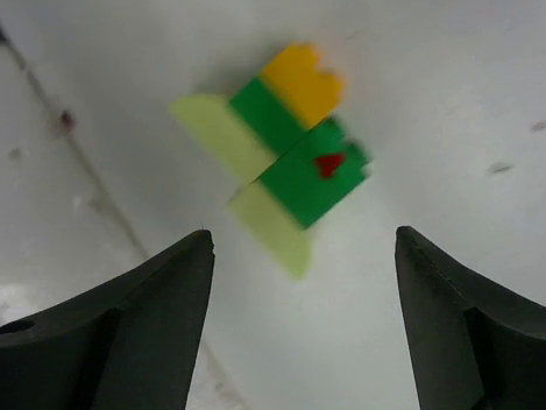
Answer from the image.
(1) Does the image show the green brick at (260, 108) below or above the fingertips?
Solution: above
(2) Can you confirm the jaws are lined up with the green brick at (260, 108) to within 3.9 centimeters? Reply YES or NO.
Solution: YES
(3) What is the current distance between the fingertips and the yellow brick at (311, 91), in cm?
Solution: 7.0 centimeters
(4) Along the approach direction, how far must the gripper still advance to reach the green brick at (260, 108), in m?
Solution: 0.065 meters
